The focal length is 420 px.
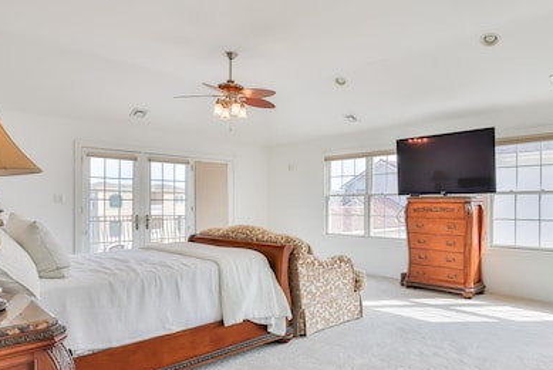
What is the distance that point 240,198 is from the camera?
7.80 meters

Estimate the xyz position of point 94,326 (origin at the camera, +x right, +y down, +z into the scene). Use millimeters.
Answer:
(-1058, 841, 2558)

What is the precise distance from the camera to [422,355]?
3088 millimetres

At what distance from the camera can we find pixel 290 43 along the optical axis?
422 cm

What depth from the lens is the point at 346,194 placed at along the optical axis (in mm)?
7066

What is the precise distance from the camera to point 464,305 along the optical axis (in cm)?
449

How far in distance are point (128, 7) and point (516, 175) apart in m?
4.64

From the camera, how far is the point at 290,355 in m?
3.23

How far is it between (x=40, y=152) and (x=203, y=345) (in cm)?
402

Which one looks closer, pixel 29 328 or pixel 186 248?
pixel 29 328

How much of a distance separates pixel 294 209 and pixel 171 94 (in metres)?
3.06

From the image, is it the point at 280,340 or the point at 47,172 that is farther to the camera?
the point at 47,172

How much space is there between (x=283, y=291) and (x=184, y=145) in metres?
4.18

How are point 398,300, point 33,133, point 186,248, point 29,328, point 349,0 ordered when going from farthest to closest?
point 33,133 → point 398,300 → point 186,248 → point 349,0 → point 29,328

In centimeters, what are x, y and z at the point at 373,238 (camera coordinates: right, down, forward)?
(159, 87, 658)

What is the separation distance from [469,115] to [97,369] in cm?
500

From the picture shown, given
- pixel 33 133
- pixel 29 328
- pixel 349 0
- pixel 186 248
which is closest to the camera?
pixel 29 328

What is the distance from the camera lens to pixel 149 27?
4015 mm

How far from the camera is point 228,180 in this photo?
766 centimetres

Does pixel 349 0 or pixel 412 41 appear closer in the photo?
pixel 349 0

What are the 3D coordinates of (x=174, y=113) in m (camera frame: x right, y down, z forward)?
(-1.48, -1.06, 6.45)

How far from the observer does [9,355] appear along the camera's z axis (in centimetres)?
136

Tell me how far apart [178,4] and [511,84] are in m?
3.52
